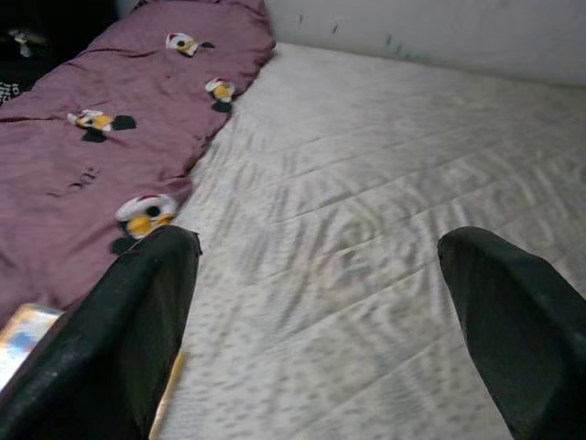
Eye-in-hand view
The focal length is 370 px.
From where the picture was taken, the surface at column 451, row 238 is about 0.100 m away.
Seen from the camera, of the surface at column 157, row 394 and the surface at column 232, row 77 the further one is the surface at column 232, row 77.
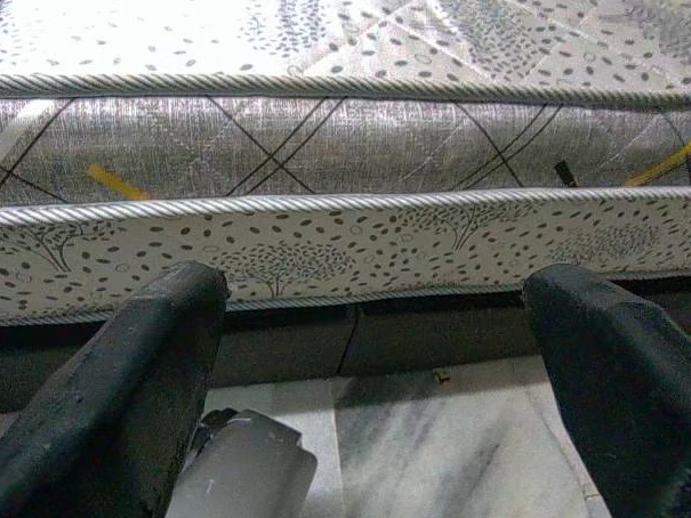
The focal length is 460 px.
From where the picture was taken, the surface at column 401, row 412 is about 0.587 m away.
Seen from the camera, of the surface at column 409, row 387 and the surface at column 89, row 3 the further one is the surface at column 409, row 387.
